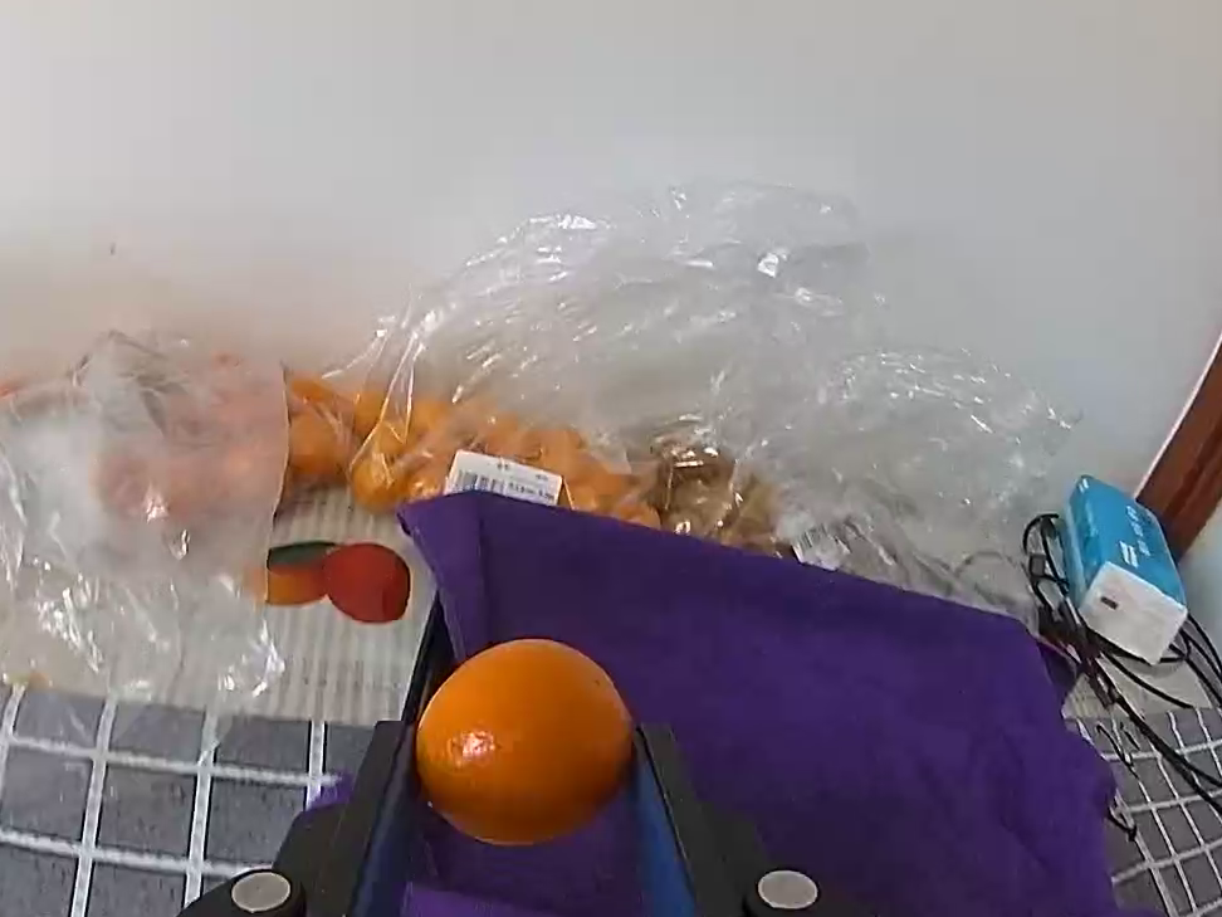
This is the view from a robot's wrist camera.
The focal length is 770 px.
In this photo, the way the blue-white box @ (1123, 579) must go, left or right, to reach the small orange @ (522, 744) is left.
Compared with the small orange @ (522, 744), the blue-white box @ (1123, 579) is, in distance from the camera, farther.
